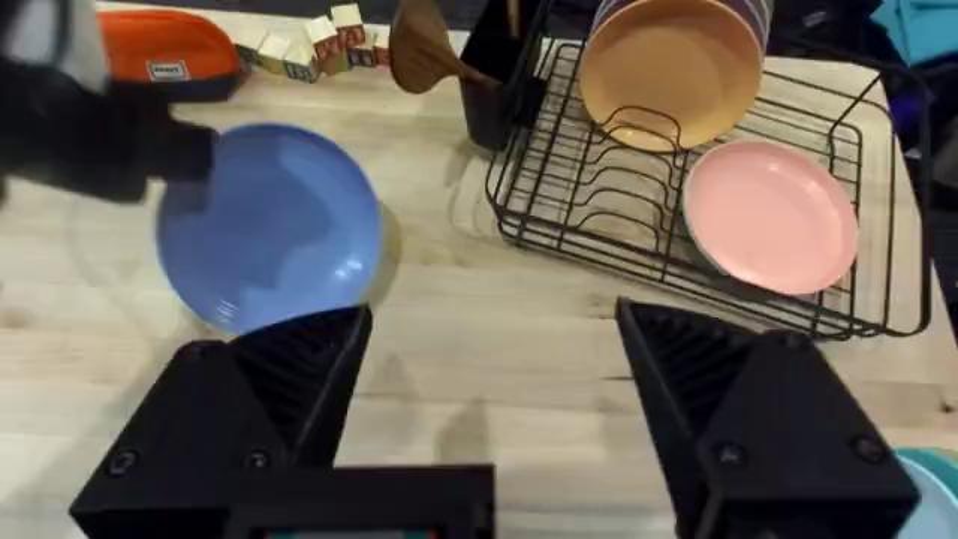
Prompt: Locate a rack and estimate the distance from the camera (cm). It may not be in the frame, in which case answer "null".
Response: [669, 225], 59.4 centimetres

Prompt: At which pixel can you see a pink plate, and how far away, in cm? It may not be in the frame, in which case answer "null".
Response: [771, 217], 57.5 centimetres

